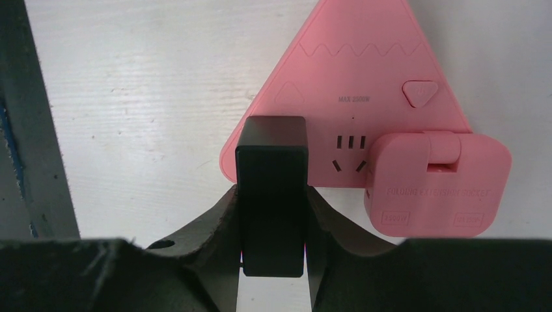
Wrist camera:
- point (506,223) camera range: 18.7 centimeters
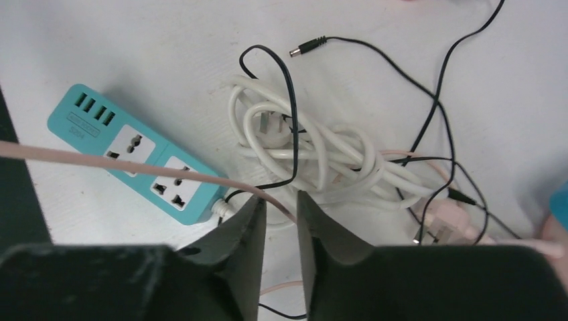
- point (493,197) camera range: 24.6 centimeters
